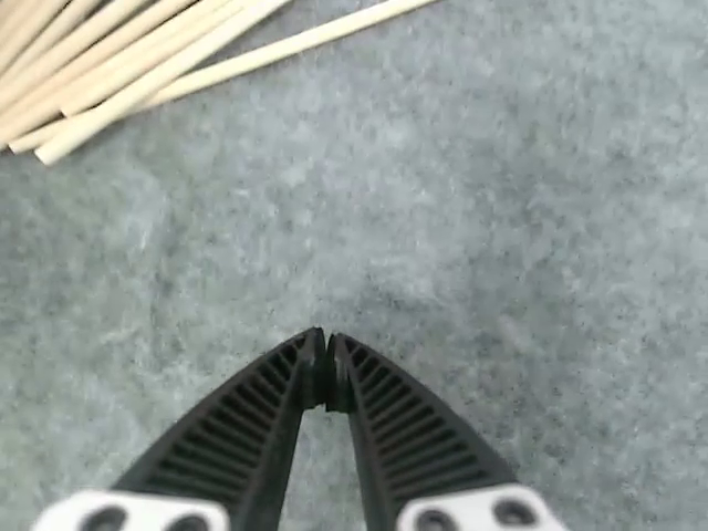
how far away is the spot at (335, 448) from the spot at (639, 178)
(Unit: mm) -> 143
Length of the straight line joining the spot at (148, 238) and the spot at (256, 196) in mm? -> 37
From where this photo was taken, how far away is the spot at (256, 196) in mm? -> 170
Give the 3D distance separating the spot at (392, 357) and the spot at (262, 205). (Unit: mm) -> 67
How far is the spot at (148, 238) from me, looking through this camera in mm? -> 164
